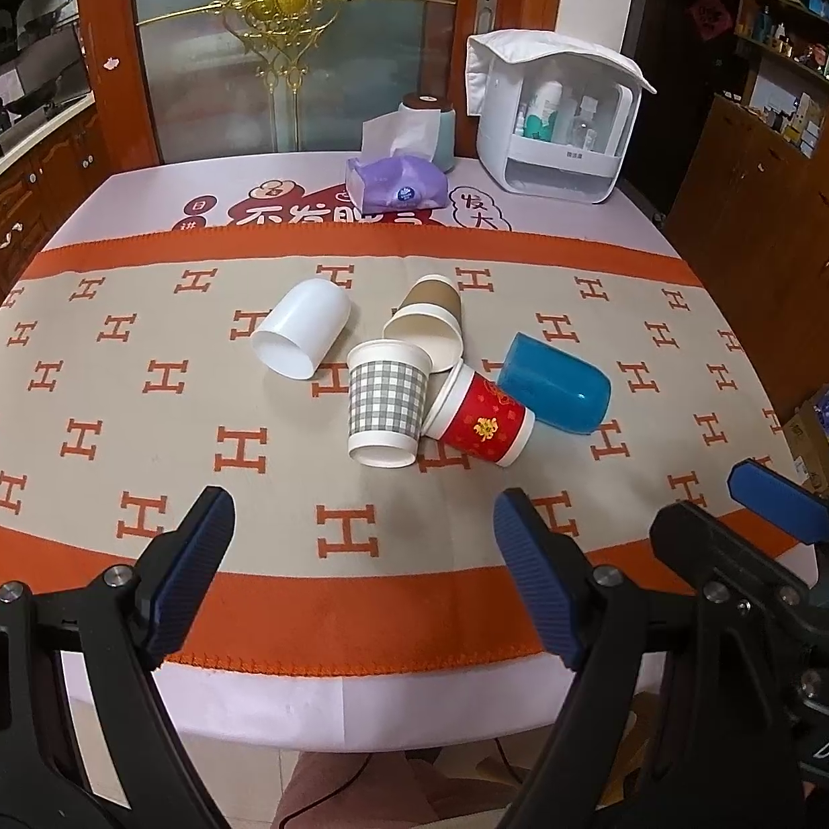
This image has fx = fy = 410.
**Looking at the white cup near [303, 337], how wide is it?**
6.7 centimetres

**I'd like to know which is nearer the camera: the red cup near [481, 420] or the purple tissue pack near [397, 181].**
the red cup

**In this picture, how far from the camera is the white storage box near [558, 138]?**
59.3 centimetres

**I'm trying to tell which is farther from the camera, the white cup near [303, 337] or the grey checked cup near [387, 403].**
the white cup

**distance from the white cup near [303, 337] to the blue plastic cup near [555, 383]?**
23.0 centimetres

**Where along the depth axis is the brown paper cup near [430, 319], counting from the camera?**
36.7 centimetres

